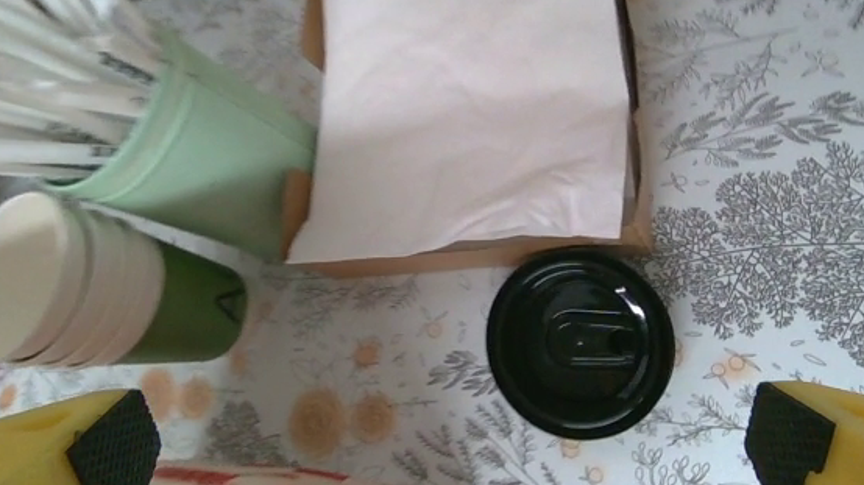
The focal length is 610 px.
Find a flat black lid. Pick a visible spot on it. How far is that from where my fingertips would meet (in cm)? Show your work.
Where the fingertips would meet: at (453, 414), depth ≈ 9.3 cm
Flat black lid: at (579, 342), depth ≈ 30.8 cm
Ahead = object depth − fingertip depth = 30.8 − 9.3 = 21.5 cm
Right of the fingertips ≈ 6.6 cm
Down from the fingertips ≈ 4.6 cm
Straight-line distance = √(ahead² + right² + down²) = √(21.5² + 6.6² + 4.6²) = 23.0 cm
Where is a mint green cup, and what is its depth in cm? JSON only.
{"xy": [192, 152], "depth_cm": 32.8}
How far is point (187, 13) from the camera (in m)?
0.579
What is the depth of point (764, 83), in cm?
33.0
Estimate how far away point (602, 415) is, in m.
0.285
